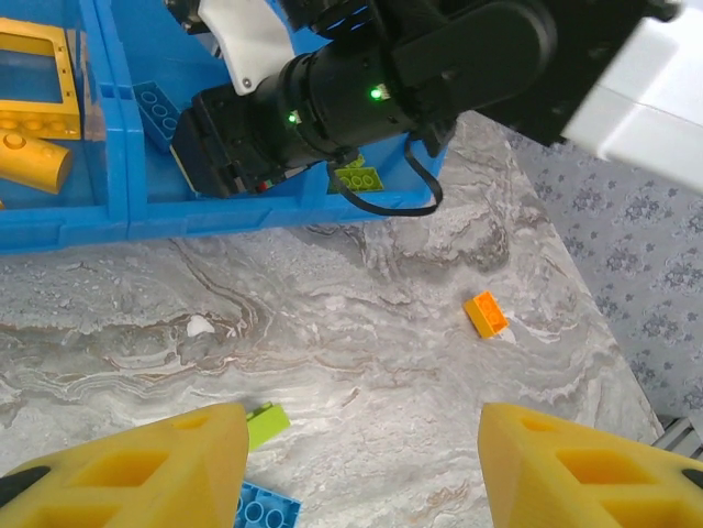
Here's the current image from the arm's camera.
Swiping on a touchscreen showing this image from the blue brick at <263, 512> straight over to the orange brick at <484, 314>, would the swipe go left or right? right
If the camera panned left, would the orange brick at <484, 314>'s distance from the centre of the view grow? yes
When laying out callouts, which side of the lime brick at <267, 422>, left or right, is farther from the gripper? left
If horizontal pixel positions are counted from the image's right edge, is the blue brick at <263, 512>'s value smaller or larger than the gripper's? larger
